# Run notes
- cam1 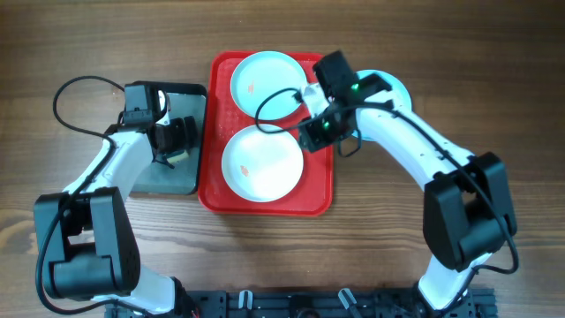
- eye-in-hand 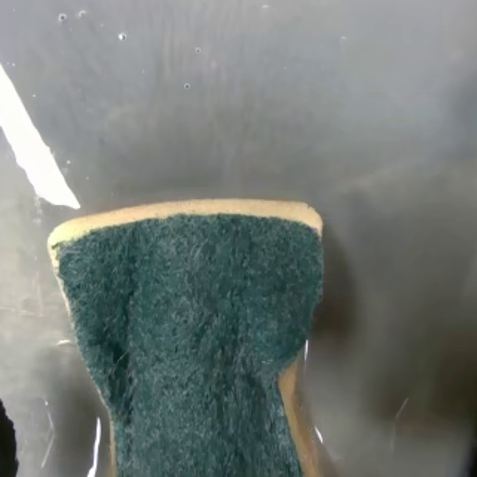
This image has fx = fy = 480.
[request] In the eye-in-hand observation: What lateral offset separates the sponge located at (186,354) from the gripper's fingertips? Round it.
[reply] 0.01 meters to the left
